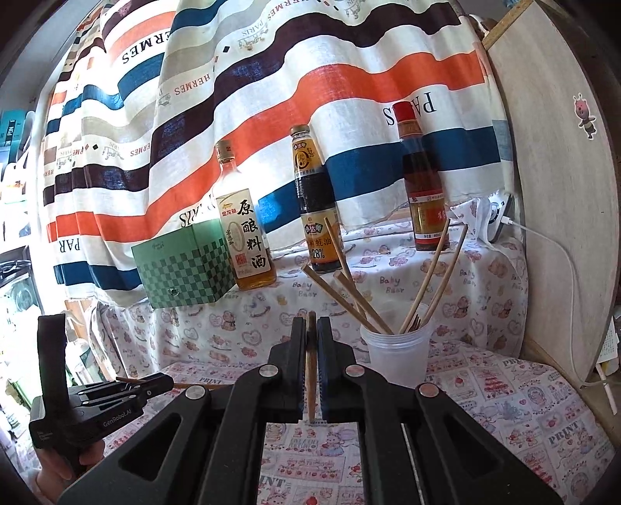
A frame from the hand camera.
### Estimate the distance from the camera to the plastic cup at pixel (x=396, y=349).
I'd estimate 247 millimetres.

### between the point at (x=355, y=187) and the point at (x=179, y=131) which is further from camera
I'd go with the point at (x=179, y=131).

### When you look at this picture and think about how far things are from the camera, which would you say is nearer, the point at (x=119, y=263) or the point at (x=354, y=189)?
The point at (x=354, y=189) is the nearer one.

### distance camera the point at (x=437, y=116)
I'd say 278 millimetres.

